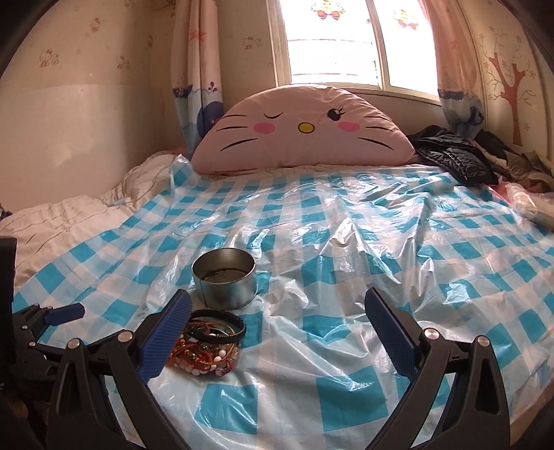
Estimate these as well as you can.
(1) Is point (314, 411) or point (269, 279) the nearer one? Return JSON.
Solution: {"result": "point (314, 411)"}
(2) Is point (416, 333) or point (439, 129) the nearer one? Return JSON.
Solution: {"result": "point (416, 333)"}
(3) Is point (296, 251) or point (399, 151) the nearer one? Return JSON.
Solution: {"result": "point (296, 251)"}
(4) What is the depth value of point (169, 338)? (Unit: millimetres) Return JSON.
Solution: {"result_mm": 81}
